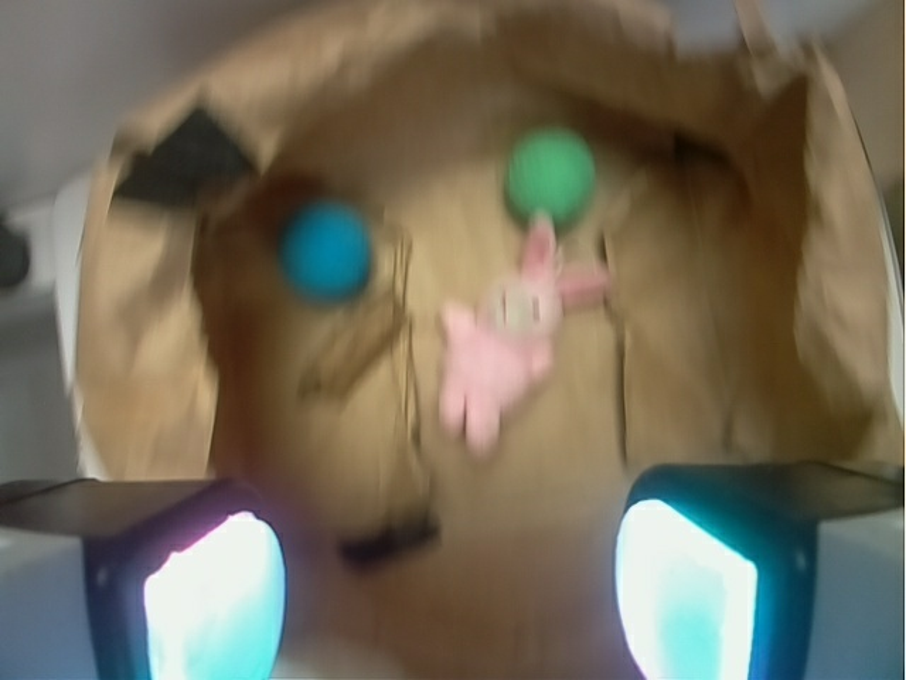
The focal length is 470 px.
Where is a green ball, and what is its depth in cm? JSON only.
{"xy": [551, 173], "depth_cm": 19.5}
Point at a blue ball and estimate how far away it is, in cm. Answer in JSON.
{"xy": [324, 251], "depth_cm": 18.8}
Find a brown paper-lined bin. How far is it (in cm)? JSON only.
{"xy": [142, 354], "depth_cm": 12.3}
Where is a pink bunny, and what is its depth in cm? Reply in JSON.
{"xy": [503, 340], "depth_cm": 19.8}
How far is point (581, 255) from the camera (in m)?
0.227
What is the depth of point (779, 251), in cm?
19.4
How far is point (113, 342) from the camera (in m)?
0.119
